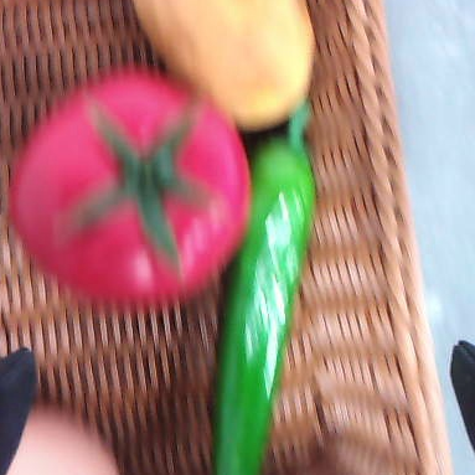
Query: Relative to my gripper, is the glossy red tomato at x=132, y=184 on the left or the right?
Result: left
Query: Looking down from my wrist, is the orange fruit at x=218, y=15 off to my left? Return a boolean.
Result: true
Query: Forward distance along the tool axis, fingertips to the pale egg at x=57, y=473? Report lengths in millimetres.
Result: 57 millimetres
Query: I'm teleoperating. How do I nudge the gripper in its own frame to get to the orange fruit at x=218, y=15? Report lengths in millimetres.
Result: left: 11 millimetres, up: 71 millimetres, forward: 107 millimetres
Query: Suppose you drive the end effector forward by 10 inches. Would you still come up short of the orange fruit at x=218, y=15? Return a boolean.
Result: false
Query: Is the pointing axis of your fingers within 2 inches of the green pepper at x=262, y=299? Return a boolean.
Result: true
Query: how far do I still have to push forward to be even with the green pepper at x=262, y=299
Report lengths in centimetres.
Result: 9.5 centimetres
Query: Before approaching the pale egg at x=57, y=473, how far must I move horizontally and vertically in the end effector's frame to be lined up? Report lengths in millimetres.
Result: left: 70 millimetres, down: 86 millimetres
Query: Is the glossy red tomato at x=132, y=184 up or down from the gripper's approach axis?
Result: up
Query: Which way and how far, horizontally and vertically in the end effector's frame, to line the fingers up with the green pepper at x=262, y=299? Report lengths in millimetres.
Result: right: 5 millimetres, down: 36 millimetres
